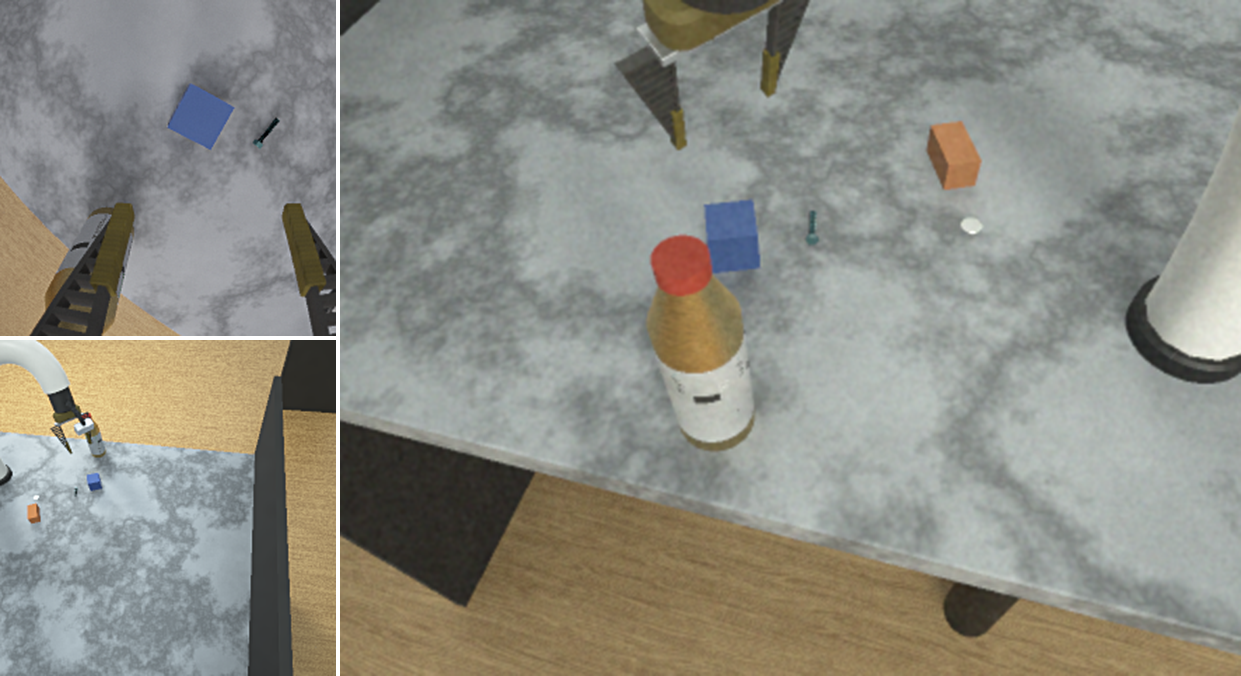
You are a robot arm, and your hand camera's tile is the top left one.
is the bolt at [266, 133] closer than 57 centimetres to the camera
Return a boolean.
True
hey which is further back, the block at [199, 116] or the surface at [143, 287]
The more distant is the surface at [143, 287].
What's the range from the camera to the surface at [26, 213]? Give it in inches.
Approximately 50.4 inches.
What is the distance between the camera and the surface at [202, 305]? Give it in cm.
Maybe 32.1 centimetres.
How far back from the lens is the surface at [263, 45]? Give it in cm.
It's roughly 22.7 centimetres from the lens.
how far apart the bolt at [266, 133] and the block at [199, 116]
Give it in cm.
Looks like 7.7 centimetres.
